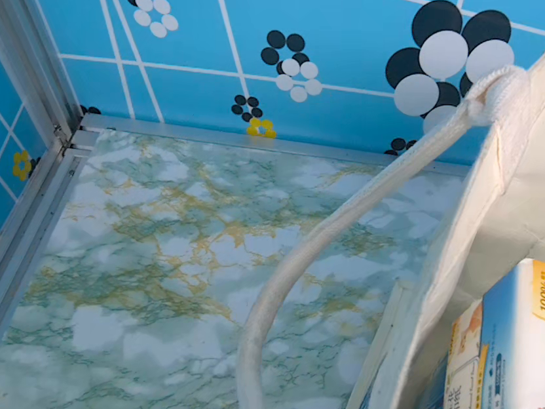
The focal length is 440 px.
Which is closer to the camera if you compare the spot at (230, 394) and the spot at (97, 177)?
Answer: Pretty sure it's the spot at (230, 394).
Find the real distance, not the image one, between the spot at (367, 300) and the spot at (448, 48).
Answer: 28.3 cm or so.
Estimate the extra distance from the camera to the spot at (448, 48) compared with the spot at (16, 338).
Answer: 6.8 cm farther.
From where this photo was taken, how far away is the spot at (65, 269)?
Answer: Roughly 46.6 cm.
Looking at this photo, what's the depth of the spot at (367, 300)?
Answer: About 44.4 cm from the camera.
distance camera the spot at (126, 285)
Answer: 45.5 cm from the camera.
